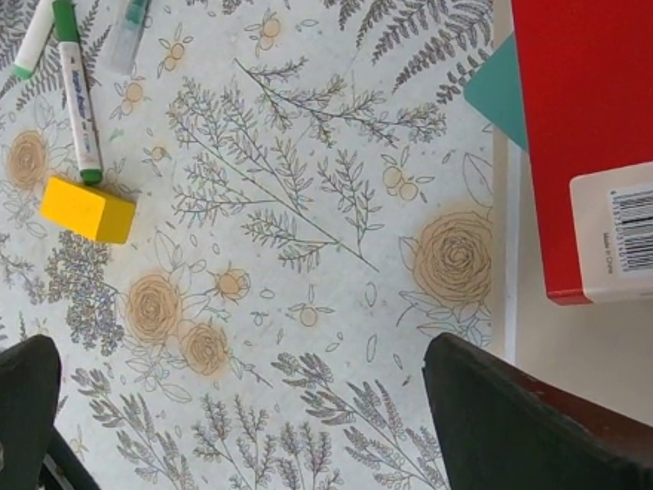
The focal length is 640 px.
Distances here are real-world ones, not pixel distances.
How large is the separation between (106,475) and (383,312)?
0.646 feet

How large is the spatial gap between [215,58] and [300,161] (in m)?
0.08

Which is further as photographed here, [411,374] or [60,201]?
[60,201]

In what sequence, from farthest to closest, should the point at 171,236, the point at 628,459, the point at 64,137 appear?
the point at 64,137 → the point at 171,236 → the point at 628,459

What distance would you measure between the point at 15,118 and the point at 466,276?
0.32m

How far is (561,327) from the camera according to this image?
0.870 ft

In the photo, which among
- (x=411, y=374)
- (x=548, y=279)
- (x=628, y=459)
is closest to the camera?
(x=628, y=459)

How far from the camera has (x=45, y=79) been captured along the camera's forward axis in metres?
0.41

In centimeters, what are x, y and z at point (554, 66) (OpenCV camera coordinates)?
(8.3, -6.6, 25.3)

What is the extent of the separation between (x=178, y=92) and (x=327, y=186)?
11.0 centimetres

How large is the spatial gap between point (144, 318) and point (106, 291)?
0.112 ft

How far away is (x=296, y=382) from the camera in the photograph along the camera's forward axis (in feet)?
1.03

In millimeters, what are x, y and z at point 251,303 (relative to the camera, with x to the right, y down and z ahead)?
(-39, 30, 328)

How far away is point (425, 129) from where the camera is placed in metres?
0.30

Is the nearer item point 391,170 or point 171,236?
point 391,170

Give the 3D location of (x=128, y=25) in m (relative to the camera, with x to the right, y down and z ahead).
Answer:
(-0.116, -0.128, 0.368)

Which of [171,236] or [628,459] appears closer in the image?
[628,459]

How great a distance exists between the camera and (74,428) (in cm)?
37.3

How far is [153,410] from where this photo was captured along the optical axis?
348mm

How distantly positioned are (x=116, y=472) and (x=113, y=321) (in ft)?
0.29

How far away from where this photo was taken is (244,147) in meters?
0.34

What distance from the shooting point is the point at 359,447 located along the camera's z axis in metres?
0.30

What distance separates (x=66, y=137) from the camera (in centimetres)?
39.4
